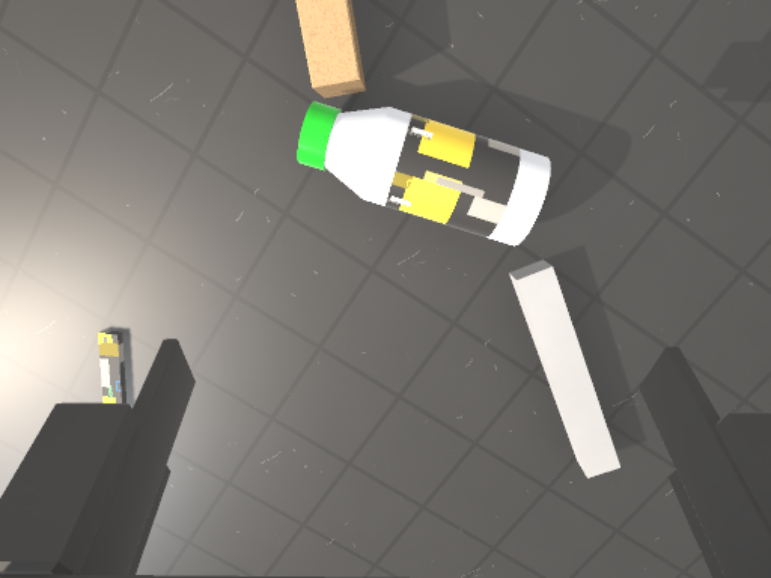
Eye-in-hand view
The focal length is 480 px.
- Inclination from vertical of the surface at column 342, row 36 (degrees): 89
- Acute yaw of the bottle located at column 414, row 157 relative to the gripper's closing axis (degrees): 16
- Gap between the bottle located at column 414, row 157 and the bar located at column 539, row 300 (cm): 2.0
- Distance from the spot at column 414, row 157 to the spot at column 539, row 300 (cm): 10.5
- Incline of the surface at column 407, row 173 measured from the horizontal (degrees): 10
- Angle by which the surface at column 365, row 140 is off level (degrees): 26
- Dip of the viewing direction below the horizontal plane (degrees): 75
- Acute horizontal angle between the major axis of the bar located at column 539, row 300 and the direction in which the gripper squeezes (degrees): 66
